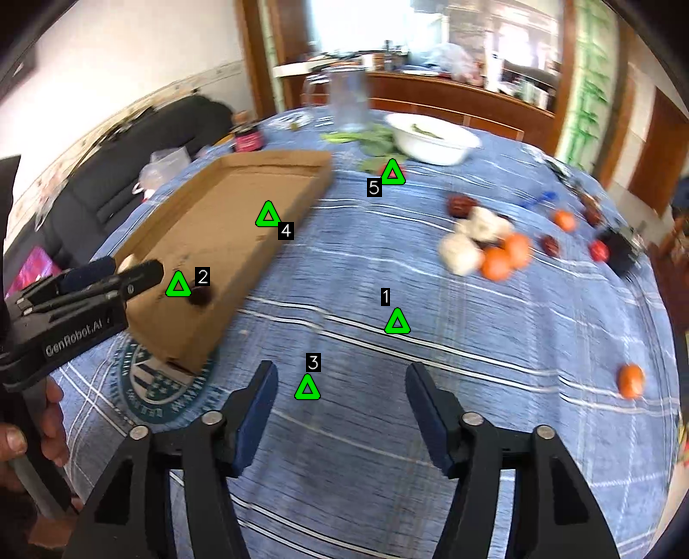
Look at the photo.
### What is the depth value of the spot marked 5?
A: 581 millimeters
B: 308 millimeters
B

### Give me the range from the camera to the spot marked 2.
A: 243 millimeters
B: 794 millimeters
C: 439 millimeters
A

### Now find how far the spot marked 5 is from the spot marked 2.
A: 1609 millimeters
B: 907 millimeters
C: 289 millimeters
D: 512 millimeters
C

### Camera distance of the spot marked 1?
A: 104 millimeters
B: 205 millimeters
B

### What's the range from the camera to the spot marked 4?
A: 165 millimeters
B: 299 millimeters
B

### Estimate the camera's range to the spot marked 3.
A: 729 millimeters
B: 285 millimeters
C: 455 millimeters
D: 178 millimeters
D

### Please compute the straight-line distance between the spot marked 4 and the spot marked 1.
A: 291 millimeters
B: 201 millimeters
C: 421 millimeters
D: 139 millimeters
B

